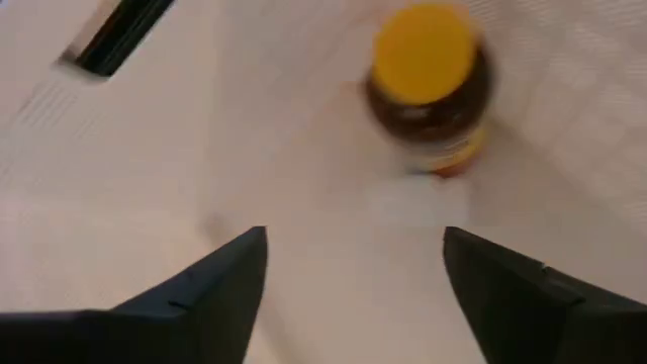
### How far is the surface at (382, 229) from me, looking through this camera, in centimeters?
27.4

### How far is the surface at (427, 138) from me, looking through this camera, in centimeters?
17.7

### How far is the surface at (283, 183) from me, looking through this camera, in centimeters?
31.8

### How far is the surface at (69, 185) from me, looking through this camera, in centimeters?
21.0

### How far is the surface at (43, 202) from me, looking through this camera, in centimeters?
20.3

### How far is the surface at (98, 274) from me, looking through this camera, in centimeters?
21.0

